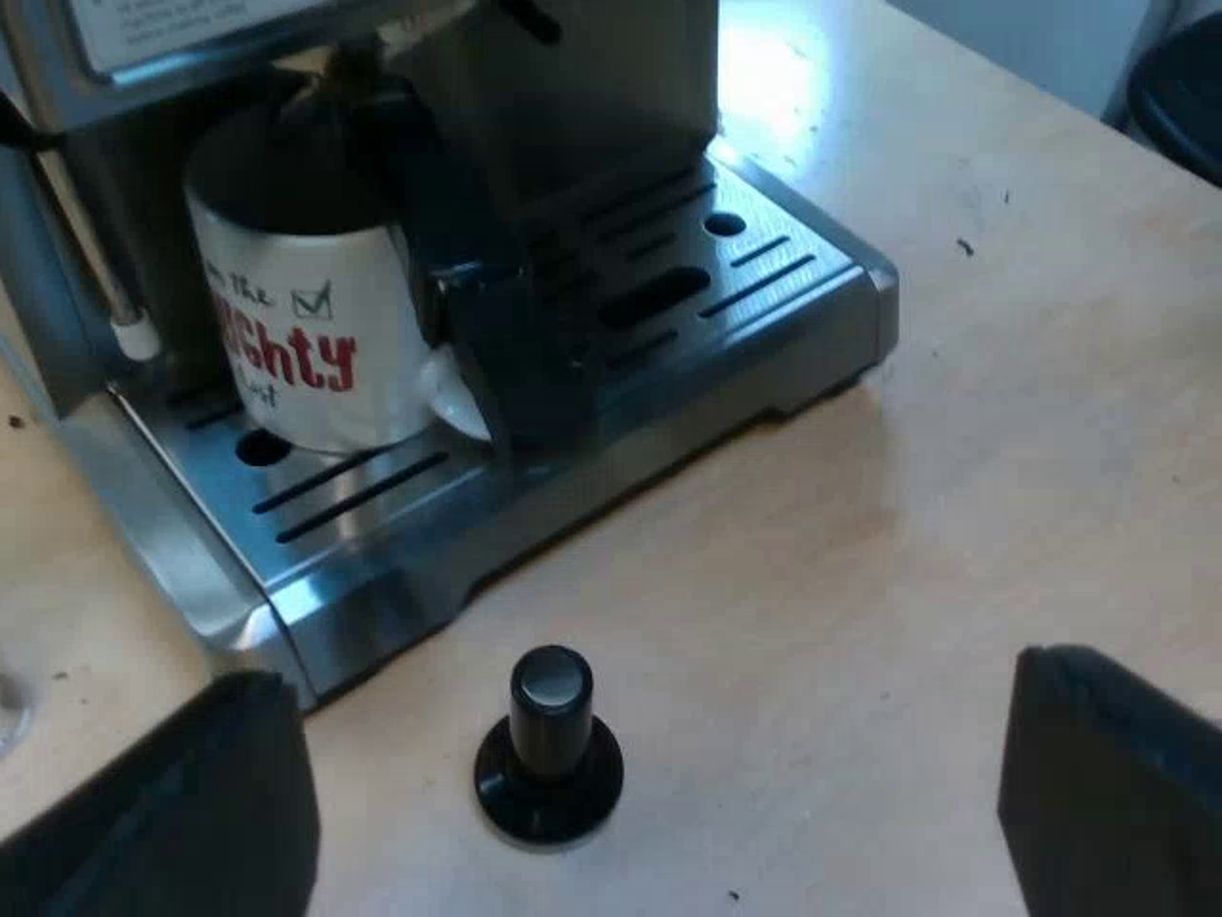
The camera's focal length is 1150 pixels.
Q: To be centred horizontally in the shot, must the white mug move to the right or to the left?
A: Right.
Q: As seen in the frame, should the white mug be carried up or down to reach the black knob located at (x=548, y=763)?
A: Down.
Q: Is a finger opening of 2.8 cm too small for the black knob? (yes/no)
A: Yes.
Q: Looking from the coffee machine located at (x=701, y=300) in the image, is the black knob up or down?
A: Down.
Q: Compared to the white mug, is the black knob more to the left or to the right in this photo?
A: Right.
Q: The white mug stays where it is. Does the coffee machine located at (x=701, y=300) need to be moved left or right to reach it?
A: Left.
